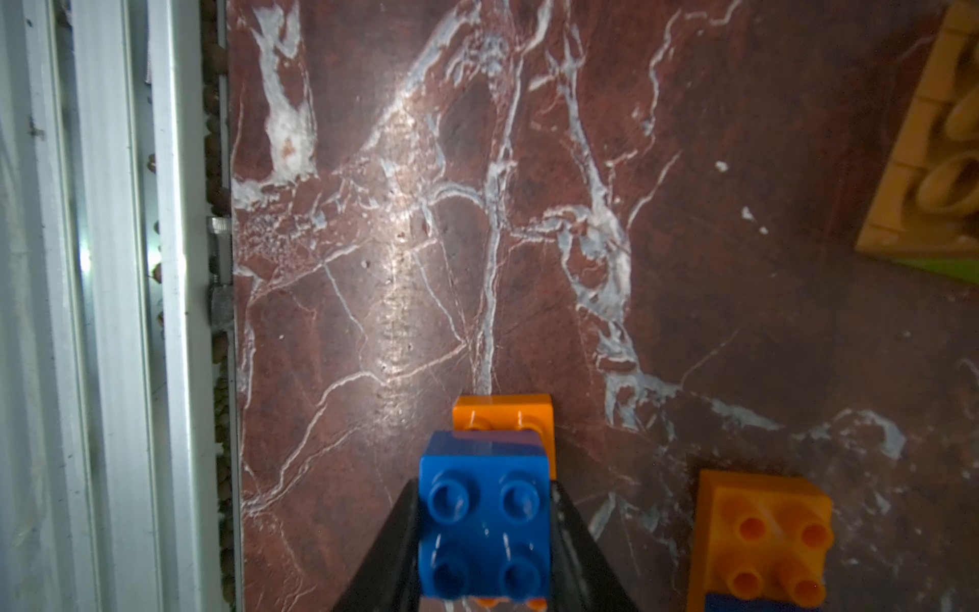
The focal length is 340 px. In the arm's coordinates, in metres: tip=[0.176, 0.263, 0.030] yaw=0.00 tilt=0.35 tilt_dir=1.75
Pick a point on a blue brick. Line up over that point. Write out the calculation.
Blue brick: pixel (485, 508)
Spot straight below the gripper: (483, 497)
Offset right in the image ≈ 0.001 m
Offset up in the image ≈ 0.006 m (measured in the arm's xy plane; from this camera angle, the point appears below the landing spot)
Image right, in the arm's axes = (cos(yaw), sin(yaw)) = (cos(0.00), sin(0.00)) = (1.000, 0.000)
Image up, in the arm's axes = (-sin(yaw), cos(yaw)) = (0.000, 1.000)
Move = offset right × image right + offset up × image up = 0.001 × (1.000, 0.000) + 0.006 × (0.000, 1.000) = (0.001, 0.006) m
Goal = tip + move = (0.176, 0.263) + (0.001, 0.006) = (0.177, 0.269) m
Distance to move = √(0.001² + 0.006²) = 0.006 m
Lined up to begin with (within 0.02 m)? 0.006 < 0.02, so yes
